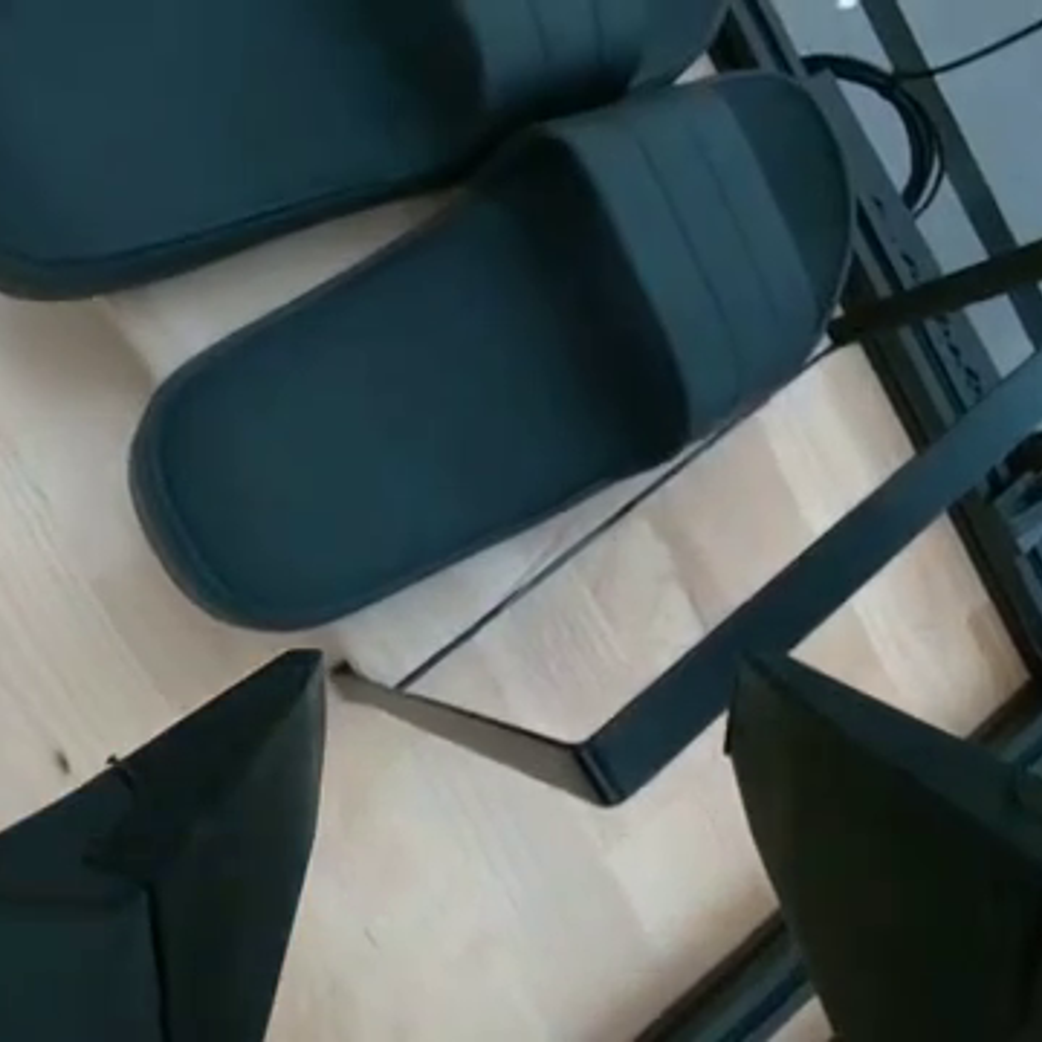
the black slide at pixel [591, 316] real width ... 8.4 centimeters
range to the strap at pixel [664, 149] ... 24.1 centimeters
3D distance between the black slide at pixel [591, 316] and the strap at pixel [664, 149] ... 4.6 centimeters
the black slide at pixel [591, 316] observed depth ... 24.9 centimeters
